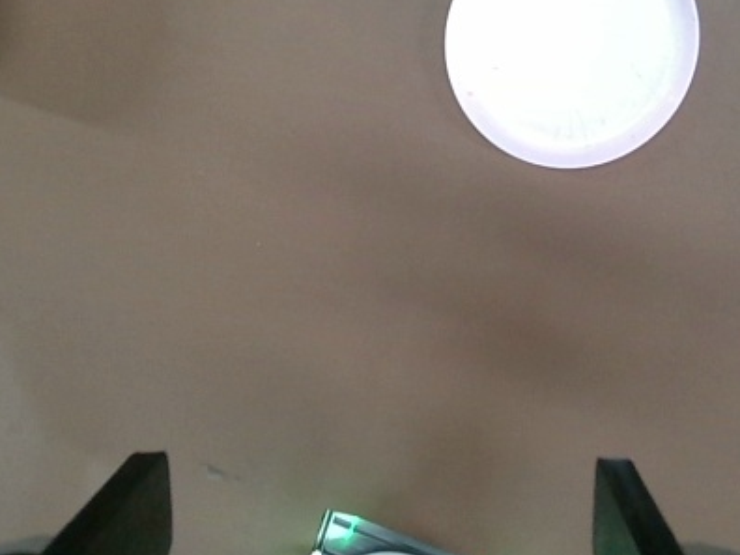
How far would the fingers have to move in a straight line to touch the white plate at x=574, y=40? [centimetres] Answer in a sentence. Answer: Right now, the white plate is 44.0 centimetres from the gripper tips.
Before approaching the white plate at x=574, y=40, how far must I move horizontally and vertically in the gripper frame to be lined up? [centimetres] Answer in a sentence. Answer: The sideways and vertical offset from the gripper's axis to the white plate at x=574, y=40 is 11.8 centimetres right and 14.4 centimetres up.
